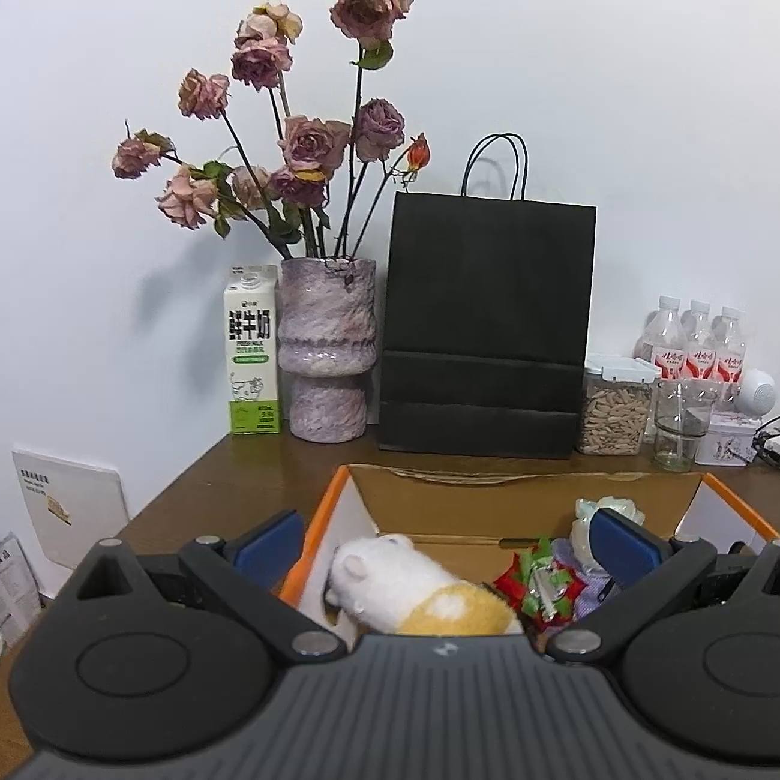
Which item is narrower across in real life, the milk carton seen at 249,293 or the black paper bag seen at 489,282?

milk carton

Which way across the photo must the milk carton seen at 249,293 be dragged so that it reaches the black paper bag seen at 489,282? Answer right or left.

right

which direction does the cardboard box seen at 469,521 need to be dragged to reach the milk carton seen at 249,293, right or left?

left

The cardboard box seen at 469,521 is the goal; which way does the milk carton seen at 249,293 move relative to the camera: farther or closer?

closer

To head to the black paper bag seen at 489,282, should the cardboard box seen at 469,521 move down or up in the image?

up

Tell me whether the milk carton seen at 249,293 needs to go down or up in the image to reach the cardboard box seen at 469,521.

down

